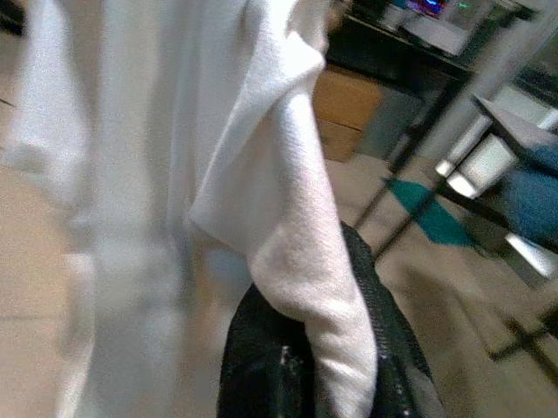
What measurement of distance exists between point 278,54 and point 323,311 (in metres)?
0.043

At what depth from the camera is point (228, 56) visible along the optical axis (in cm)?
7.8

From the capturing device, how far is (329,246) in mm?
57

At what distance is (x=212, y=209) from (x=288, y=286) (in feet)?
0.089

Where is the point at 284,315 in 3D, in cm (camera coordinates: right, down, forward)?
(0.1, 1.9, 6.1)

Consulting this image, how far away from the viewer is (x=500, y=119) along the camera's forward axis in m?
0.699

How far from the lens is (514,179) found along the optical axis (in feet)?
1.637

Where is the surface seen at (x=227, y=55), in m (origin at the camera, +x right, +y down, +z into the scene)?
(-0.011, -0.034, 0.078)

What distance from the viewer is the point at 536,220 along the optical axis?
0.443 metres

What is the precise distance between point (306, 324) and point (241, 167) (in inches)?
1.19

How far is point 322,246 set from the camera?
5.7 cm

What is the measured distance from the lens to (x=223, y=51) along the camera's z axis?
7.9 centimetres

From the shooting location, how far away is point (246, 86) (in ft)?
0.199

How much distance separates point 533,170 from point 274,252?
0.571 m

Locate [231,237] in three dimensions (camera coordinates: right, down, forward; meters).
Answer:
(-0.010, 0.007, 0.074)

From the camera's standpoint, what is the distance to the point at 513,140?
618mm
